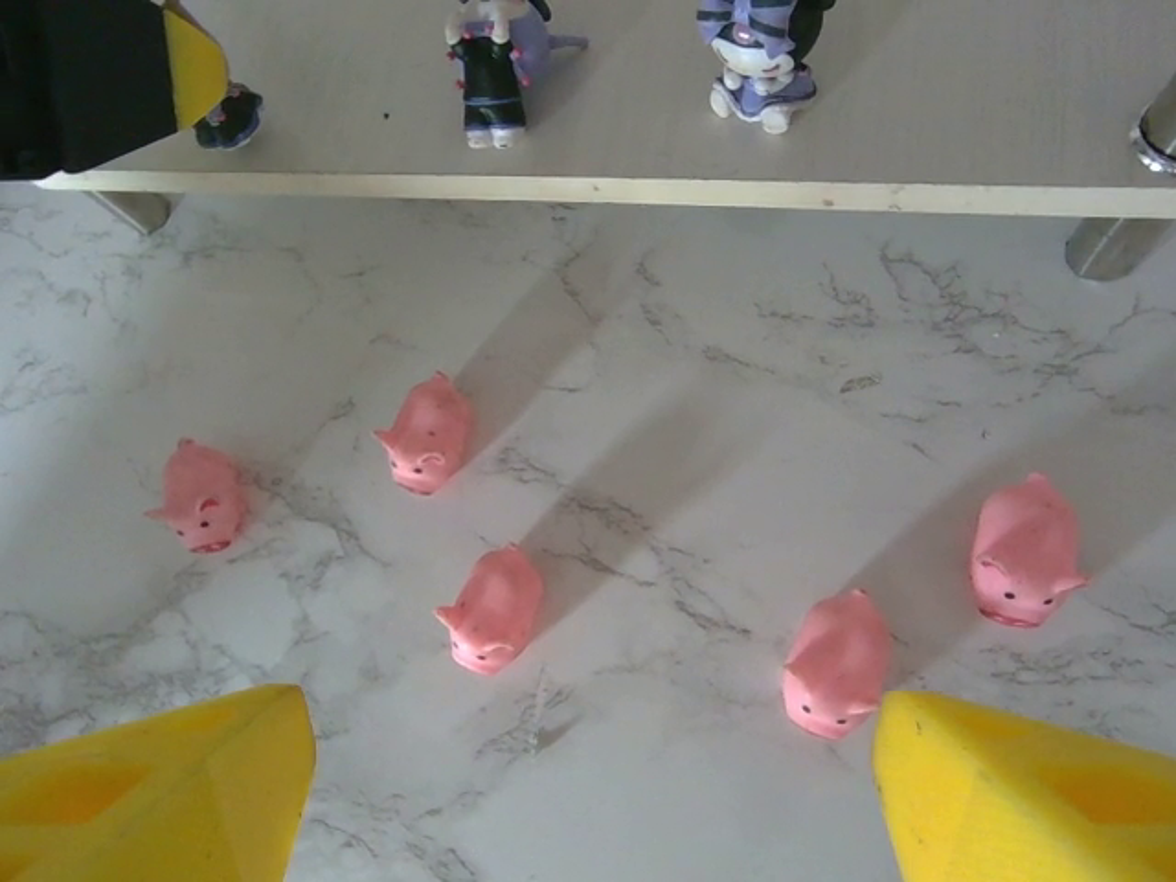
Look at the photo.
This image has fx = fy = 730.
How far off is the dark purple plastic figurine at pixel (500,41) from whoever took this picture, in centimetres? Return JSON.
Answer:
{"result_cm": 24.8}
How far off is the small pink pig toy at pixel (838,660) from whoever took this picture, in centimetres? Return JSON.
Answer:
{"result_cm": 23.2}
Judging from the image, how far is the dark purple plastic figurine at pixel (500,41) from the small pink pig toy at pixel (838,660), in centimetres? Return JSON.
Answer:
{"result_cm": 23.7}
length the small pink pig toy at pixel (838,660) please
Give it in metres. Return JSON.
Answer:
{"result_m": 0.050}
